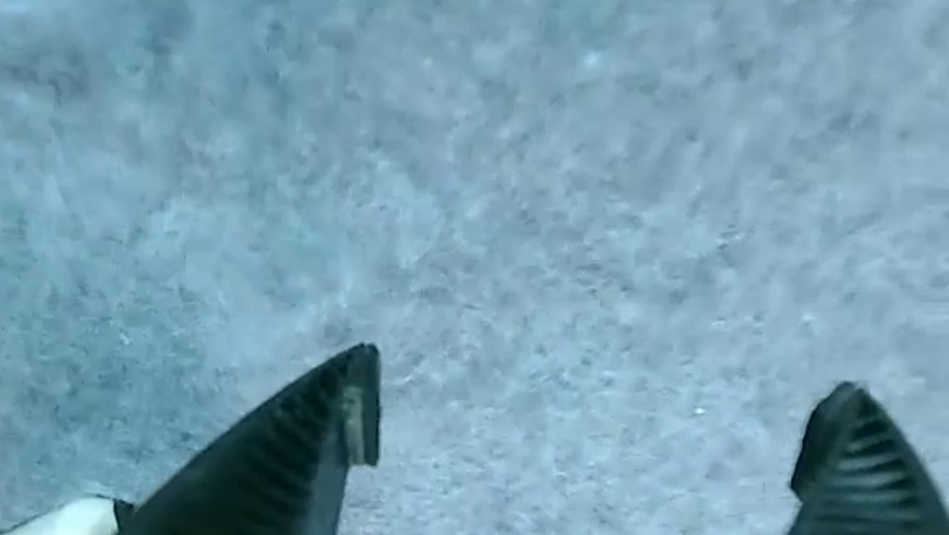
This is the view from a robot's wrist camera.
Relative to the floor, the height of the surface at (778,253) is 0 centimeters.
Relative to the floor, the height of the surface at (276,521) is 9 centimeters.
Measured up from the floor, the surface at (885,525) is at 9 centimeters.
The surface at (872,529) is 9 centimeters above the floor.
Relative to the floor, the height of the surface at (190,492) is 8 centimeters.
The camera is 16 centimeters above the floor.
